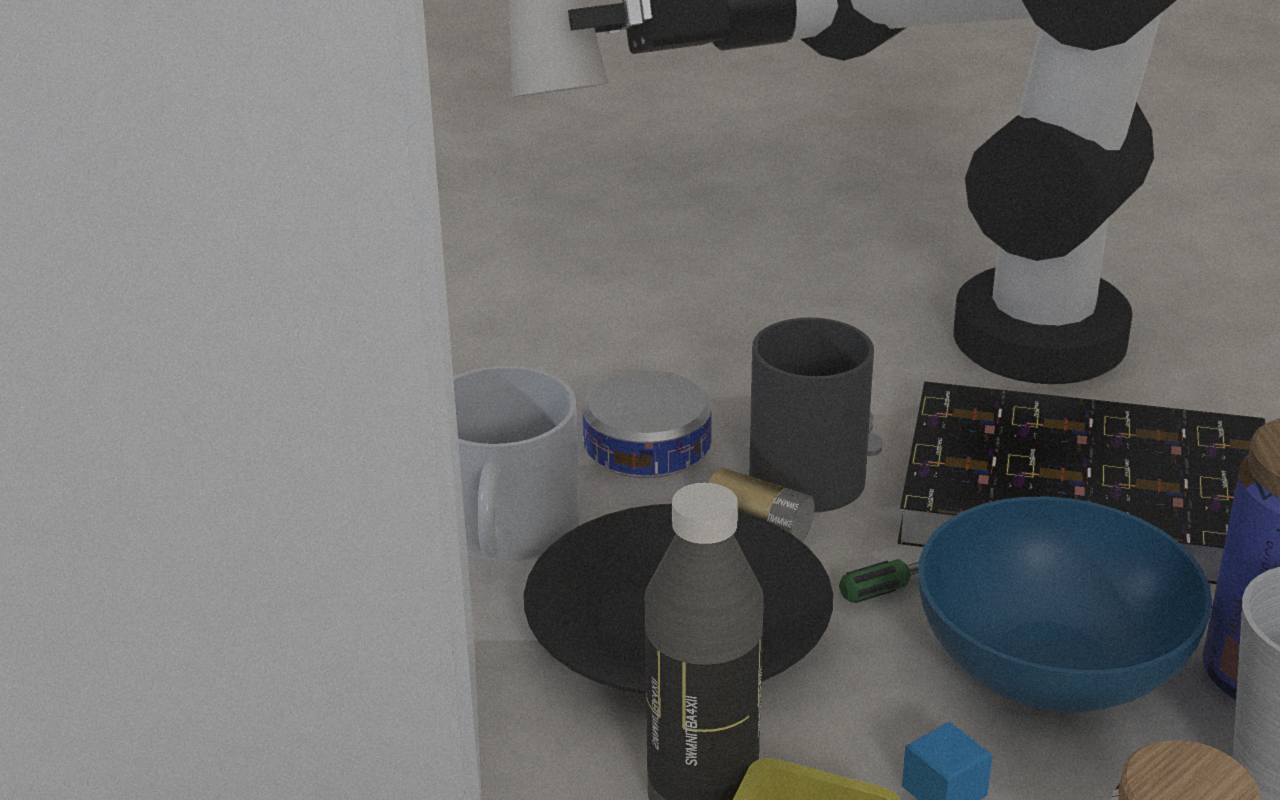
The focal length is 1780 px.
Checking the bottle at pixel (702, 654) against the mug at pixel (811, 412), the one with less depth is the bottle.
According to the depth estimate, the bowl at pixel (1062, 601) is 40.4 inches from the camera.
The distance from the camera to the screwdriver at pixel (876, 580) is 40.8 inches.
